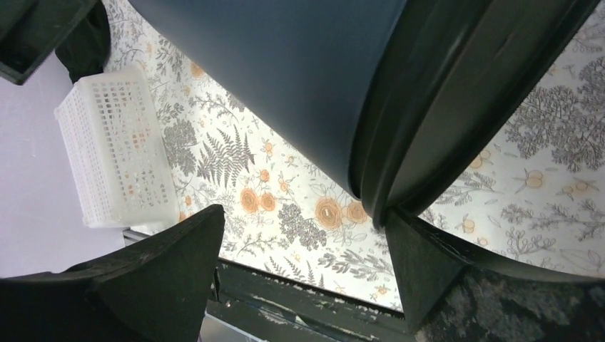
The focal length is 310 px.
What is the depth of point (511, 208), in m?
0.273
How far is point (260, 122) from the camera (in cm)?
44.2
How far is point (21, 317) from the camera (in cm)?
4.8
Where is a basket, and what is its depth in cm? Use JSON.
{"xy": [105, 112], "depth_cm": 56.0}
